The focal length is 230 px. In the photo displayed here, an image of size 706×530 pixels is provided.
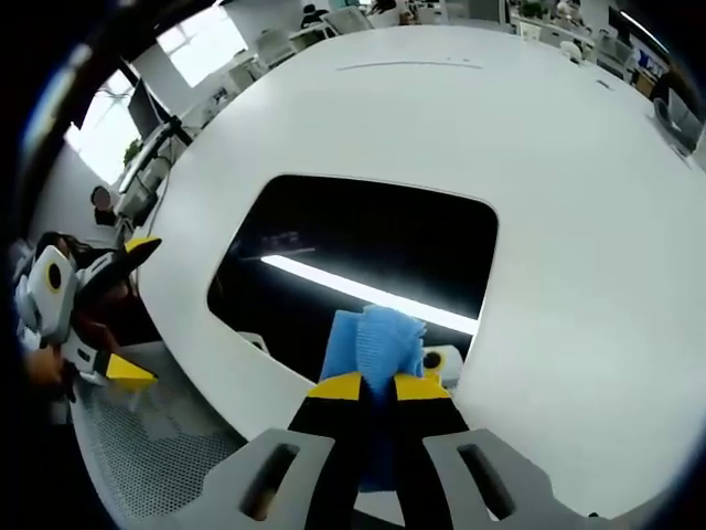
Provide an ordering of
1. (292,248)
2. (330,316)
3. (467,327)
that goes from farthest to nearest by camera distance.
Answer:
(292,248), (330,316), (467,327)

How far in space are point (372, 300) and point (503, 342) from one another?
0.090 meters

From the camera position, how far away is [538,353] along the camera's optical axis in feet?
0.364

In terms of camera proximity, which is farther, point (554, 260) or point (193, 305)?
point (193, 305)

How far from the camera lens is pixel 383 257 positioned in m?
0.159

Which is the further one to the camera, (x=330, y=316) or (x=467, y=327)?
(x=330, y=316)

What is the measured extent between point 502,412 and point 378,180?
197 millimetres

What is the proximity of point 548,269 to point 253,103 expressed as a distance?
663 mm

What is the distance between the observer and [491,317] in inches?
5.10

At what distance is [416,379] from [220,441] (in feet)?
0.617

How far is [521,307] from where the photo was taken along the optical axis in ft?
0.412

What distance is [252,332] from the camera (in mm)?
166

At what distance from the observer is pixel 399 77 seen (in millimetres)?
280

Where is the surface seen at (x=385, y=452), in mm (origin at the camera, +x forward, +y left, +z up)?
(84, -10, -85)

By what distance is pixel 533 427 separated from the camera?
9.3 centimetres

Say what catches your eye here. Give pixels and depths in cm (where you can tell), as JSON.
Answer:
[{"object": "blue cleaning cloth", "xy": [373, 342], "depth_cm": 10.7}, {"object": "dark rectangular mirror", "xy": [353, 260]}]

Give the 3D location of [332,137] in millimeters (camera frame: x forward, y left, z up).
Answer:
(242, 38, 157)

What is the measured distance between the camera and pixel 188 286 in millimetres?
220
